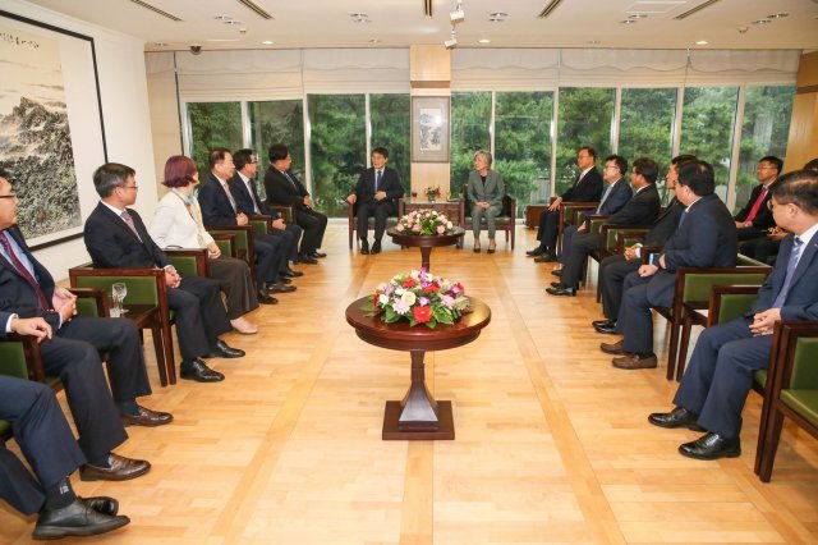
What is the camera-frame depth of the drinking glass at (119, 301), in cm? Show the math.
Edge pixels: (119, 282), (119, 317)
Physical size across the view: about 21.1 cm
Size in pixels = 317 - 282 = 35 px
Focal length: about 590 px
Distance from the camera = focal length * physical size / size in pixels = 590 * 21.1 / 35 = 355.7 cm
